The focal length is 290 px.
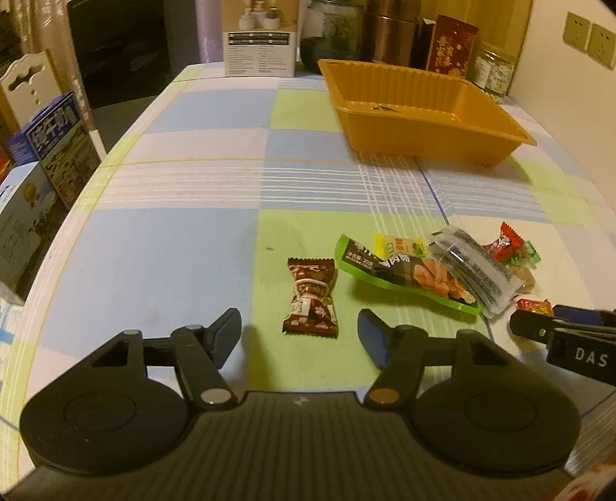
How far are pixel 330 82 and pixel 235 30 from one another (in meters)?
0.26

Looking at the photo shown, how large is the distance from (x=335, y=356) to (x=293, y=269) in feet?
0.21

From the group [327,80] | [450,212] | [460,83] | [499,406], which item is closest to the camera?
[499,406]

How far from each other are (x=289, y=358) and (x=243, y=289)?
58mm

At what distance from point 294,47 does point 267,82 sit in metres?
0.08

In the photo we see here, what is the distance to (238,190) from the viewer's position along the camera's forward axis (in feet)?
0.85

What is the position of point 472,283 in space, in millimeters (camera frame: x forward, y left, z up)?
(186, -128, -29)

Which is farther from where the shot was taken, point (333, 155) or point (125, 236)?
point (333, 155)

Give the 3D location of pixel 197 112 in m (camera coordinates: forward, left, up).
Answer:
(0.365, 0.149, 0.189)

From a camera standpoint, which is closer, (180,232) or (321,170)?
(180,232)

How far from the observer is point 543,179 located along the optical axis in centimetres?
31.9

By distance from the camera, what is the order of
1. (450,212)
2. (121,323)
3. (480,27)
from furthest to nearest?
(480,27) → (450,212) → (121,323)

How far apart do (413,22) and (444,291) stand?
1.753ft

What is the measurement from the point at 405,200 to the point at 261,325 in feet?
0.59

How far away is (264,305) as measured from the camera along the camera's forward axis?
0.614 feet

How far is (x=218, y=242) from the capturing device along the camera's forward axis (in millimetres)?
219

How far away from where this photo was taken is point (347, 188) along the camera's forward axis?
0.27 metres

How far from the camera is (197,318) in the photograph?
0.18 meters

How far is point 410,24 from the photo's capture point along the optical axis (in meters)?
0.41

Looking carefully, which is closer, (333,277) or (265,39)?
(333,277)

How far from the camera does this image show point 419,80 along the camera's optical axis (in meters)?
0.38

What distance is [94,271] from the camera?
0.19m

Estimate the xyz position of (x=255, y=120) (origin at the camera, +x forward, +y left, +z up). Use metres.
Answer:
(0.349, 0.060, 0.161)
